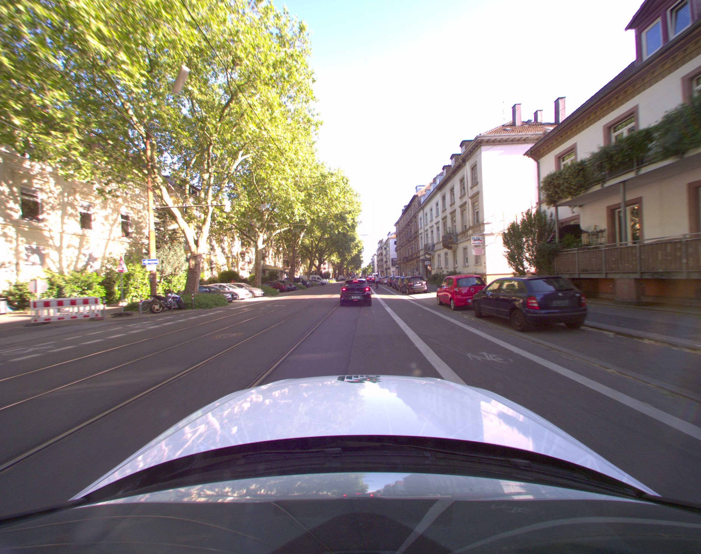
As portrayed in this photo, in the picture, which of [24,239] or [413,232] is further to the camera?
[413,232]

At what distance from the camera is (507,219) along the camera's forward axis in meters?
21.3

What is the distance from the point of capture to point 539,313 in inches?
258

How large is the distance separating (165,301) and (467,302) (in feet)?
50.3

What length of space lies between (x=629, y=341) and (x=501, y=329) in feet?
8.23

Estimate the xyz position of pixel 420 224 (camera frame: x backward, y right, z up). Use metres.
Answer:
(-44.13, 10.96, 8.42)

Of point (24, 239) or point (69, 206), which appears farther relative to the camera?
point (69, 206)

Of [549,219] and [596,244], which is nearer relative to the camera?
[596,244]

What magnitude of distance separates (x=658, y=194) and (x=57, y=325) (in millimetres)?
23742

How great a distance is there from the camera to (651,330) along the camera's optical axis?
587 cm

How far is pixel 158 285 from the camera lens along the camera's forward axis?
77.9 ft

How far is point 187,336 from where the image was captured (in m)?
7.40

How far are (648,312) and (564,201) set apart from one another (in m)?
5.63

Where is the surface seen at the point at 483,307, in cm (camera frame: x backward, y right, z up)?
(-894, 435, -106)

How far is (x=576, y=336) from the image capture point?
6.06 meters

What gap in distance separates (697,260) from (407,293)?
1656cm

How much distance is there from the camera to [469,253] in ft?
82.6

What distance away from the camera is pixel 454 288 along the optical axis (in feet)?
37.4

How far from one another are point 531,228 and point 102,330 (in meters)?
19.1

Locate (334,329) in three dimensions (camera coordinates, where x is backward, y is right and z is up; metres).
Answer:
(-7.61, -0.61, -1.54)

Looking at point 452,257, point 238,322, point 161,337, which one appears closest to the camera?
point 161,337

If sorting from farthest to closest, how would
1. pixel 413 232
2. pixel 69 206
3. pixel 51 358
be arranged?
pixel 413 232 → pixel 69 206 → pixel 51 358

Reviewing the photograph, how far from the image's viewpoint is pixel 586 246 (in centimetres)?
1163
